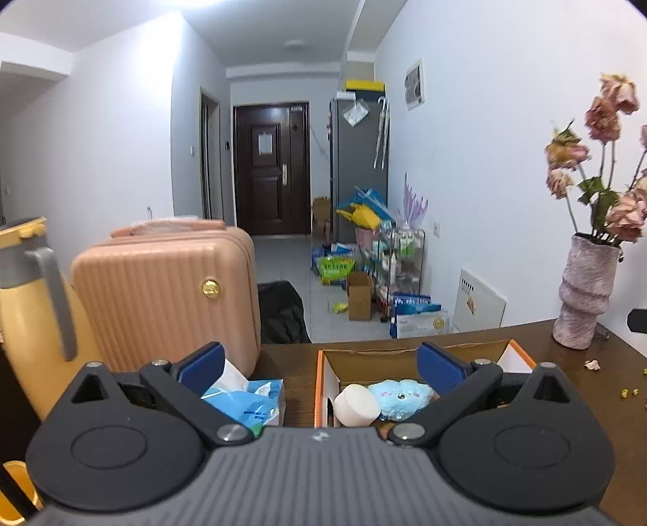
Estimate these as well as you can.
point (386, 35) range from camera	2.33 m
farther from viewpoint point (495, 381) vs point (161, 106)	Point (161, 106)
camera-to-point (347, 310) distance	2.32 m
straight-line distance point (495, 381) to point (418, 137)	2.21 m
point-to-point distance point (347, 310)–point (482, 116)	1.66 m
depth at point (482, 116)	1.13 m
